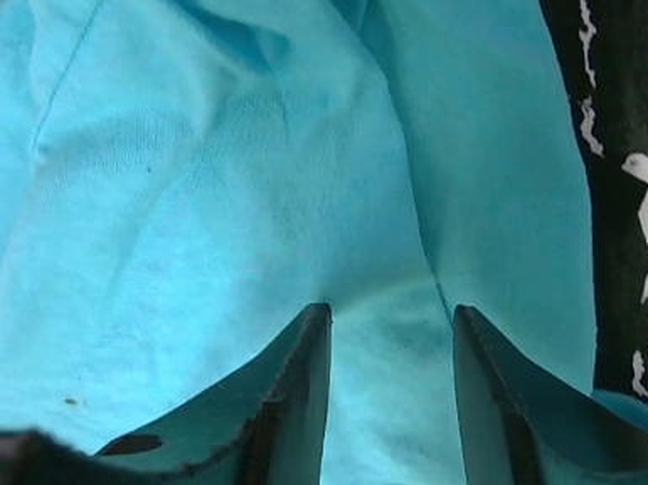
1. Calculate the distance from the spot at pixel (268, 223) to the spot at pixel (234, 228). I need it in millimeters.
roughly 9 millimeters
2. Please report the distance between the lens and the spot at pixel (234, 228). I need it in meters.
0.161 meters.
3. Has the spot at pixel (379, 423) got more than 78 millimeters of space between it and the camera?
yep
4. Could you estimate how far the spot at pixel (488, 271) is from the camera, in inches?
About 5.9 inches from the camera.
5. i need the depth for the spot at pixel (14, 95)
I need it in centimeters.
15.5 centimeters.
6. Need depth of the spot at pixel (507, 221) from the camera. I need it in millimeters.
About 144 millimeters.
